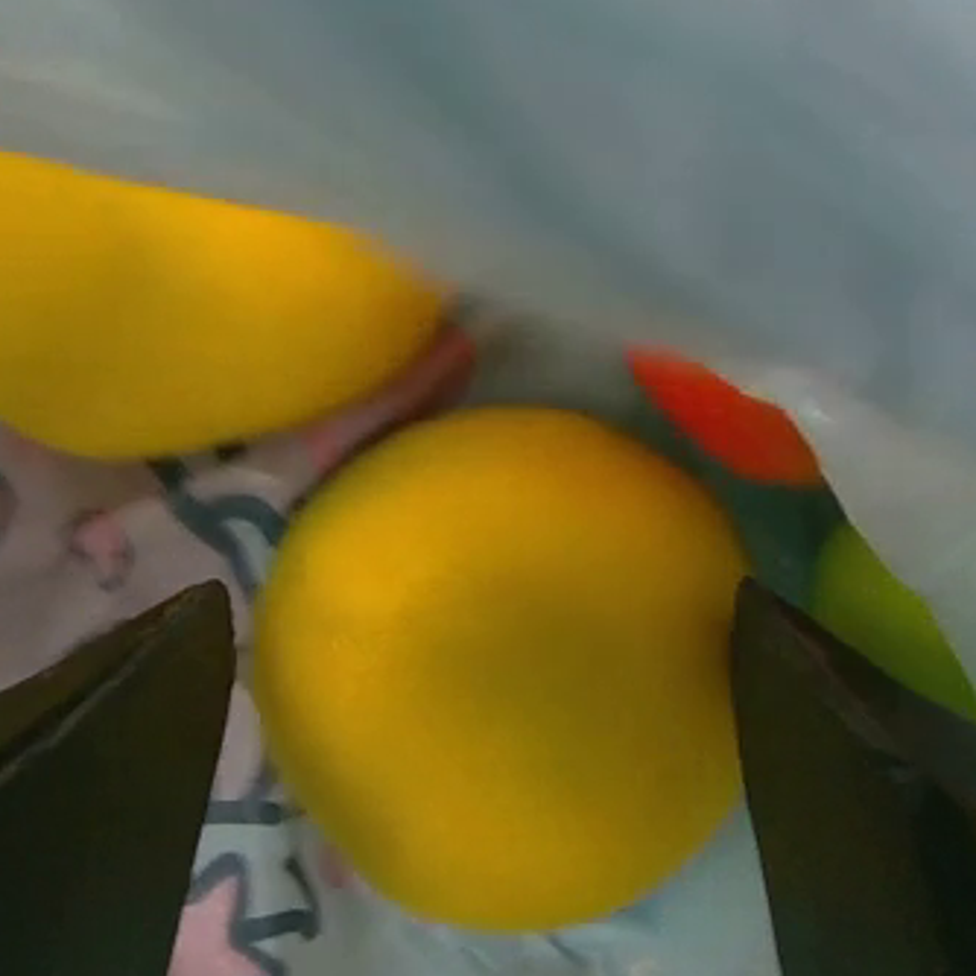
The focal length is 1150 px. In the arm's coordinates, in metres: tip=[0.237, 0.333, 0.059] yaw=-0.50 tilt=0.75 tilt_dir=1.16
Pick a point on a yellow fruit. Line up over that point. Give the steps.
Yellow fruit: at (498, 612)
Going straight down, the gripper lands at: (476, 616)
Error right in the picture ≈ 0.003 m
Error up in the picture ≈ 0.001 m
Picture right, in the arm's axes = (cos(yaw), sin(yaw)) = (cos(-0.50), sin(-0.50)) = (0.878, -0.479)
Picture up, in the arm's axes = (-sin(yaw), cos(yaw)) = (0.479, 0.878)
Move = error right · picture right + error up · picture up = 0.003 · (0.878, -0.479) + 0.001 · (0.479, 0.878) = (0.003, -0.001) m
New position = tip + move = (0.237, 0.333) + (0.003, -0.001) = (0.240, 0.332) m
Distance to move = √(0.003² + (-0.001)²) = 0.003 m
Already lined up (within 0.02 m)? 0.003 < 0.02, so yes
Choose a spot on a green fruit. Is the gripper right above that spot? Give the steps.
Green fruit: at (860, 603)
Going straight down, the gripper lands at: (476, 616)
Error right in the picture ≈ 0.049 m
Error up in the picture ≈ 0.002 m
Picture right, in the arm's axes = (cos(yaw), sin(yaw)) = (cos(-0.50), sin(-0.50)) = (0.878, -0.479)
Picture up, in the arm's axes = (-sin(yaw), cos(yaw)) = (0.479, 0.878)
Move = error right · picture right + error up · picture up = 0.049 · (0.878, -0.479) + 0.002 · (0.479, 0.878) = (0.044, -0.022) m
New position = tip + move = (0.237, 0.333) + (0.044, -0.022) = (0.281, 0.311) m
Distance to move = √(0.044² + (-0.022)²) = 0.049 m
Lined up (within 0.02 m)? 0.049 ≥ 0.02, so no
